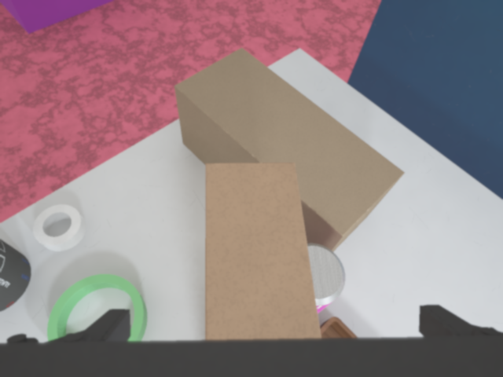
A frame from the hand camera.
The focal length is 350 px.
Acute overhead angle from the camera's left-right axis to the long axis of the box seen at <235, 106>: 46 deg
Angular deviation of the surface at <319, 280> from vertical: 90 deg
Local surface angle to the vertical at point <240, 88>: 90 deg
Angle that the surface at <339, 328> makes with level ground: 87 deg
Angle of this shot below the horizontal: 60 deg
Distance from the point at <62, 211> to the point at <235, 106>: 0.243 m
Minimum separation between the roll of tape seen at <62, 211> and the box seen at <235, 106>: 0.166 m
